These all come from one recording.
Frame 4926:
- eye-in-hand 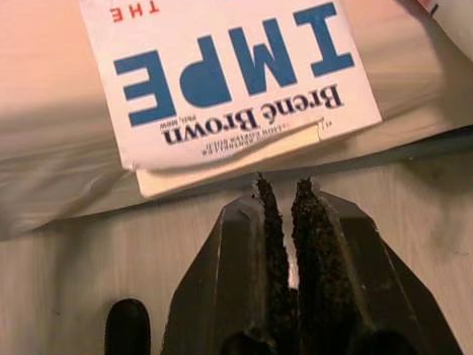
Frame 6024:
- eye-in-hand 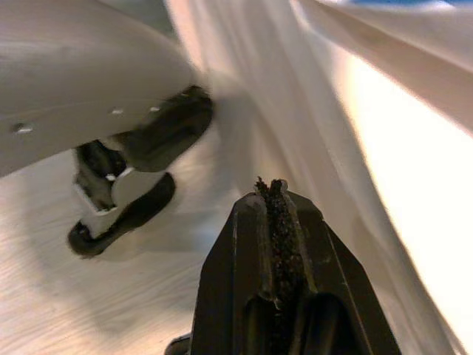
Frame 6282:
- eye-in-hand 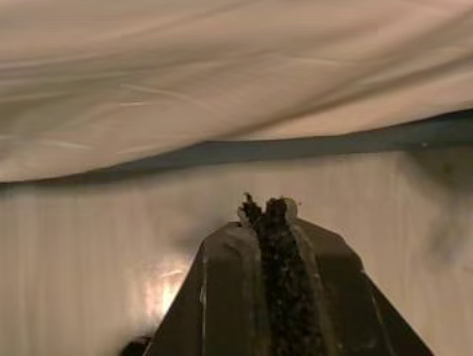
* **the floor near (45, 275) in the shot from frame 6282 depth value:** 63.0 cm.
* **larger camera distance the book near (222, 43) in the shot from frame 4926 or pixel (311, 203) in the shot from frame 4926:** The book near (222, 43) in the shot from frame 4926.
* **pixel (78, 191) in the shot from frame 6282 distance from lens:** 65.6 cm.
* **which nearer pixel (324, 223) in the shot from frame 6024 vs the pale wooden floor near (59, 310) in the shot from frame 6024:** Pixel (324, 223) in the shot from frame 6024.
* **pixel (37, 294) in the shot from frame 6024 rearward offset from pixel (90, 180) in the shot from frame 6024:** 16.6 cm.
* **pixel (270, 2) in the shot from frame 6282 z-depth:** 25.7 cm.
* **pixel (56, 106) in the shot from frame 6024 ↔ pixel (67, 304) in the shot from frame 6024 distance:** 47.7 cm.
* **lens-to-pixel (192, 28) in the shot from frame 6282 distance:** 26.4 cm.
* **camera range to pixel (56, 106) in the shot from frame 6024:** 13.2 cm.
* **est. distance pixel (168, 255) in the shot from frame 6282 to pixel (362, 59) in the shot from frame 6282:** 40.3 cm.
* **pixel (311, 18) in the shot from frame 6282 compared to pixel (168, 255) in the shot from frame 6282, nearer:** Pixel (311, 18) in the shot from frame 6282.
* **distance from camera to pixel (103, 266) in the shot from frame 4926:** 67.2 cm.
